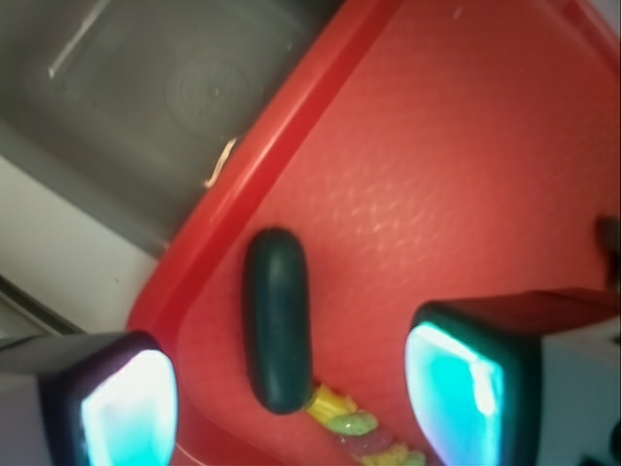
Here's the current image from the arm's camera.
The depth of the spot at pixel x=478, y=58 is 14.3 centimeters.
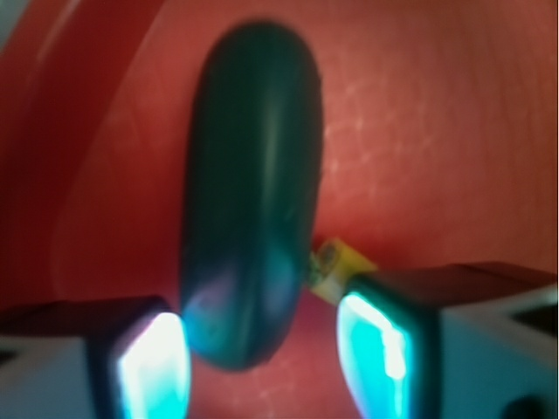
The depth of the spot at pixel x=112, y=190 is 7.4 centimeters.
